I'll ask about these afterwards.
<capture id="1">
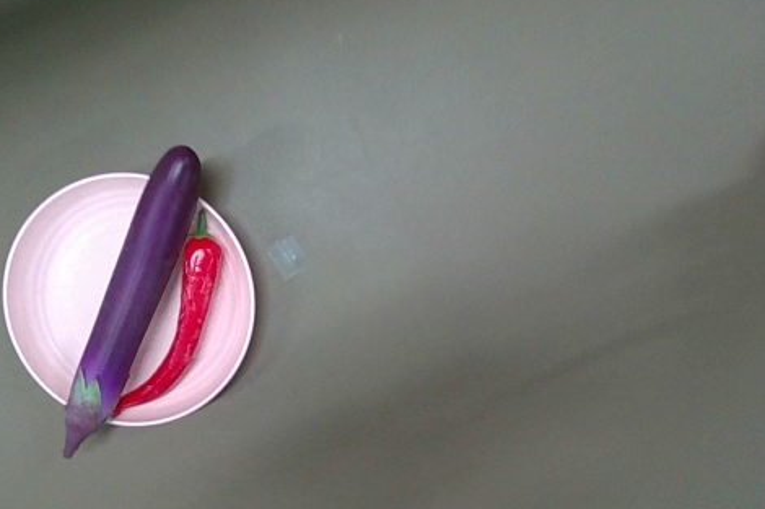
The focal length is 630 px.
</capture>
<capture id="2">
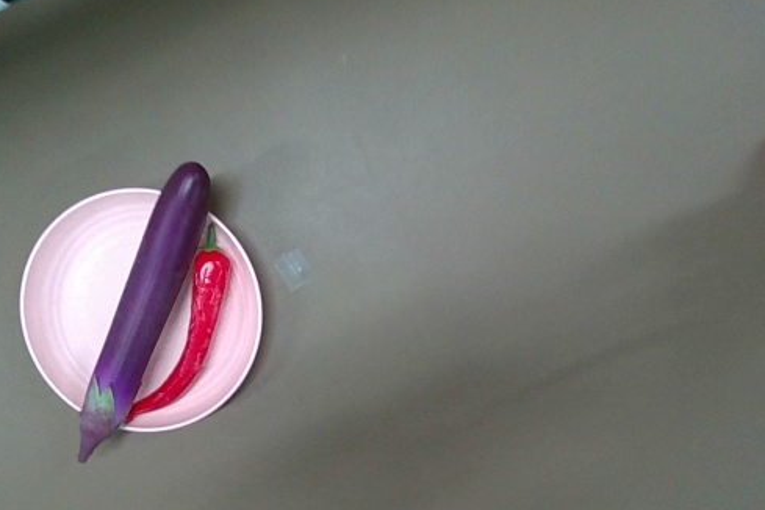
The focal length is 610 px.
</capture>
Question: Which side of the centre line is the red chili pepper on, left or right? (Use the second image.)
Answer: left

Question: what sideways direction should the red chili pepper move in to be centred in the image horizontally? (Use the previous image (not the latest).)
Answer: right

